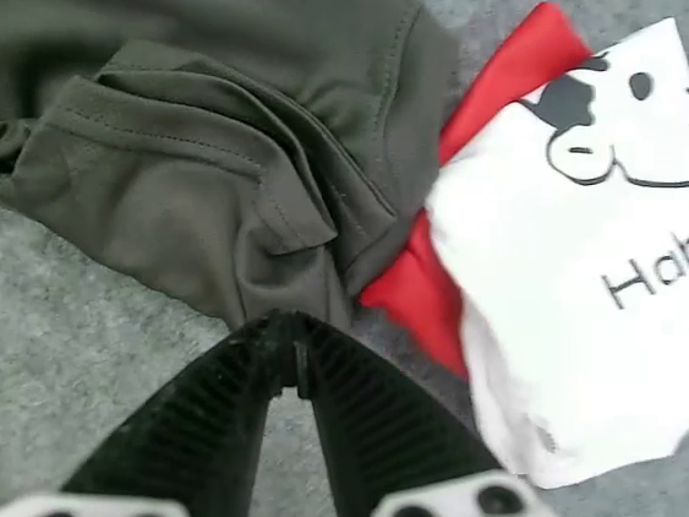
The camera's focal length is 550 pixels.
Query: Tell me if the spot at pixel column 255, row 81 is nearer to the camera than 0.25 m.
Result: yes
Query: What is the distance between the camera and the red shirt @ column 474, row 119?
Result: 0.221 m
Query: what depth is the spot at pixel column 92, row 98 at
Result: 0.166 m
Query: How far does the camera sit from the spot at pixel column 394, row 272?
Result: 0.213 m
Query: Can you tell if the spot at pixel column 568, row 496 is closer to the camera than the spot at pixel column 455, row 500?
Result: no
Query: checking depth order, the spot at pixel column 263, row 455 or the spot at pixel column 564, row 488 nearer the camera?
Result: the spot at pixel column 263, row 455
